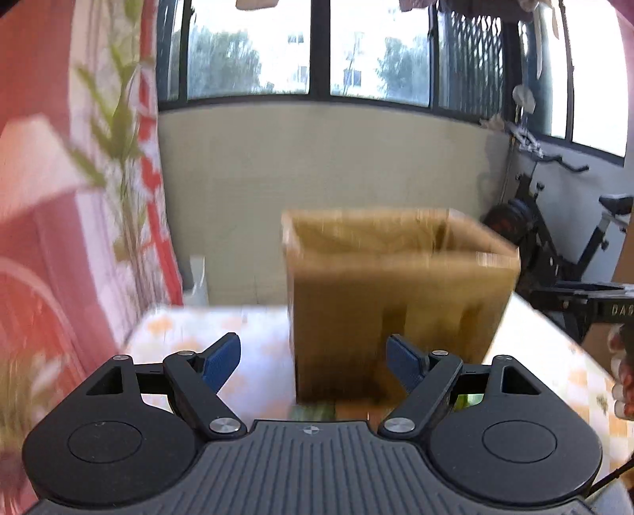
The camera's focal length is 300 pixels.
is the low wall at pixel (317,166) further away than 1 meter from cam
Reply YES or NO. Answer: YES
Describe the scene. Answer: A black gripper with blue pads on its fingers points toward an open cardboard box on a table with a patterned cover. A curtain with a plant print hangs on the left, and an exercise bike stands at the right. Windows run along the wall behind.
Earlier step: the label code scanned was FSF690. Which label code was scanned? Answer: FSF690
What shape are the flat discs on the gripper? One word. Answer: Round
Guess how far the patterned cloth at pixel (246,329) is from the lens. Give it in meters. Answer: 0.54 meters
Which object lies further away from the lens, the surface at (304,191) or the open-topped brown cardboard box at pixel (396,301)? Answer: the surface at (304,191)
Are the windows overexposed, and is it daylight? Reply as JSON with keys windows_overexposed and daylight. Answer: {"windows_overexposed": true, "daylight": true}
